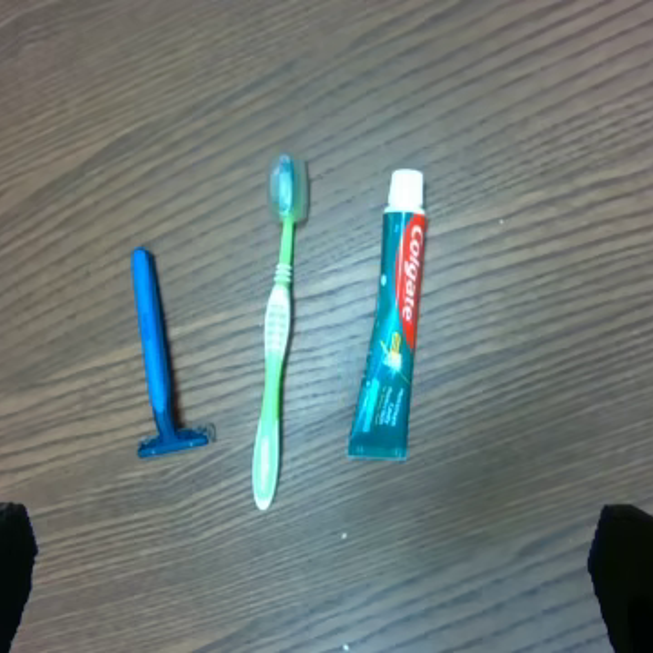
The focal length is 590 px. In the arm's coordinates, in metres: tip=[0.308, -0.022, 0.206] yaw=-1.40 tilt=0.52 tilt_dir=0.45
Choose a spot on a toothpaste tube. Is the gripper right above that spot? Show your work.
Toothpaste tube: at (378, 438)
Going straight down, the gripper lands at: (367, 421)
Offset right in the picture ≈ 0.006 m
Offset up in the picture ≈ -0.008 m
Picture right, in the arm's axes = (cos(yaw), sin(yaw)) = (cos(-1.40), sin(-1.40)) = (0.170, -0.985)
Picture up, in the arm's axes = (-sin(yaw), cos(yaw)) = (0.985, 0.170)
Move = offset right × picture right + offset up × picture up = 0.006 × (0.170, -0.985) + (-0.008) × (0.985, 0.170) = (-0.007, -0.007) m
New position = tip + move = (0.308, -0.022) + (-0.007, -0.007) = (0.301, -0.029) m
Distance to move = √((-0.007)² + (-0.007)²) = 0.010 m
Lined up (within 0.02 m)? 0.010 < 0.02, so yes
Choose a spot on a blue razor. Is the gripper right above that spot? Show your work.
Blue razor: at (173, 441)
Going straight down, the gripper lands at: (367, 421)
Offset right in the picture ≈ -0.105 m
Offset up in the picture ≈ -0.014 m
Picture right, in the arm's axes = (cos(yaw), sin(yaw)) = (cos(-1.40), sin(-1.40)) = (0.170, -0.985)
Picture up, in the arm's axes = (-sin(yaw), cos(yaw)) = (0.985, 0.170)
Move = offset right × picture right + offset up × picture up = -0.105 × (0.170, -0.985) + (-0.014) × (0.985, 0.170) = (-0.032, 0.101) m
New position = tip + move = (0.308, -0.022) + (-0.032, 0.101) = (0.276, 0.079) m
Distance to move = √((-0.032)² + 0.101²) = 0.106 m
Lined up (within 0.02 m)? 0.106 ≥ 0.02, so no
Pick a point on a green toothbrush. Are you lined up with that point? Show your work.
Green toothbrush: at (285, 180)
Going straight down, the gripper lands at: (367, 421)
Offset right in the picture ≈ -0.042 m
Offset up in the picture ≈ 0.125 m
Picture right, in the arm's axes = (cos(yaw), sin(yaw)) = (cos(-1.40), sin(-1.40)) = (0.170, -0.985)
Picture up, in the arm's axes = (-sin(yaw), cos(yaw)) = (0.985, 0.170)
Move = offset right × picture right + offset up × picture up = -0.042 × (0.170, -0.985) + 0.125 × (0.985, 0.170) = (0.116, 0.063) m
New position = tip + move = (0.308, -0.022) + (0.116, 0.063) = (0.424, 0.041) m
Distance to move = √(0.116² + 0.063²) = 0.132 m
Lined up (within 0.02 m)? 0.132 ≥ 0.02, so no
